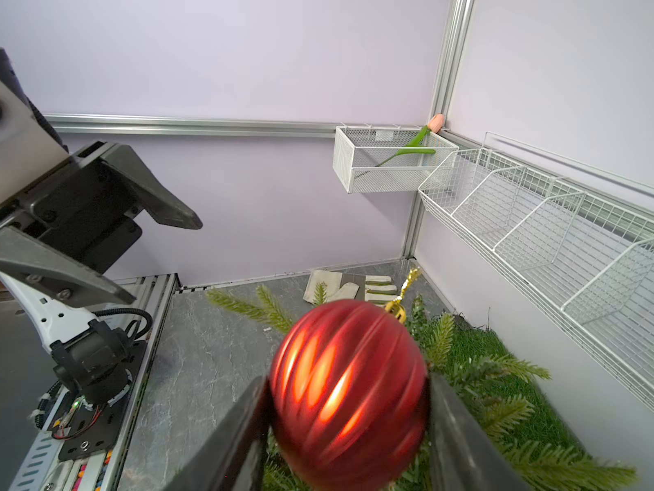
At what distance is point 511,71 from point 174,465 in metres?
0.868

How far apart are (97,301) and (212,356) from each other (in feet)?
1.474

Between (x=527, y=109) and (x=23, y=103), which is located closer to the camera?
(x=23, y=103)

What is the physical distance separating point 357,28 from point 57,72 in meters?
0.587

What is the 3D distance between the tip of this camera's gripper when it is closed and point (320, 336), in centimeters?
2.6

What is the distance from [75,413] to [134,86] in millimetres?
563

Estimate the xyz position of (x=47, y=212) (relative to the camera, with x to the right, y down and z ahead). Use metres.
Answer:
(-0.186, -0.021, 0.196)

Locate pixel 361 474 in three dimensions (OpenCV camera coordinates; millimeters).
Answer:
(10, 57, 74)

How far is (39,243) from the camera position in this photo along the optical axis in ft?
0.566

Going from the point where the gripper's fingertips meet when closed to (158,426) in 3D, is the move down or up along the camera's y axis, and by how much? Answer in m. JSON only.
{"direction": "down", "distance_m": 0.240}

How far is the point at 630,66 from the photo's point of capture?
325 mm

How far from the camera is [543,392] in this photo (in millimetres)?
493

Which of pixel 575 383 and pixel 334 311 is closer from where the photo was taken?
pixel 334 311

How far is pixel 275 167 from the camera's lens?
70.3 cm

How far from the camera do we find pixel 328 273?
816 mm

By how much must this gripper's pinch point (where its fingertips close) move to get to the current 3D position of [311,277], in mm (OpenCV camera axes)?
(-49, 38, 715)

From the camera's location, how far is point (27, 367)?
22.83 inches

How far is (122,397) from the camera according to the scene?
20.73 inches

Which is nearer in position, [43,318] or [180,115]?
[43,318]

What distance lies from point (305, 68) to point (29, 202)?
1.854 feet

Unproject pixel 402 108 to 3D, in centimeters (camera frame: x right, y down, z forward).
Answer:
(20.1, -33.7, 70.5)

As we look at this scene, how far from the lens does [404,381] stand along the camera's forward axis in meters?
0.079

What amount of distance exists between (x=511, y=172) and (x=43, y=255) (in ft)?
2.066

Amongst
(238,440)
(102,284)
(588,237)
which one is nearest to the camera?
(238,440)

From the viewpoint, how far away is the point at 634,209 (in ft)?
1.065

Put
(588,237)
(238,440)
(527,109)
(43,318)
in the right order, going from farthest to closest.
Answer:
(527,109) > (43,318) > (588,237) > (238,440)

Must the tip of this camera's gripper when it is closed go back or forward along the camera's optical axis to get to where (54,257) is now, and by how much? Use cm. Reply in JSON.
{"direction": "forward", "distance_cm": 7.6}
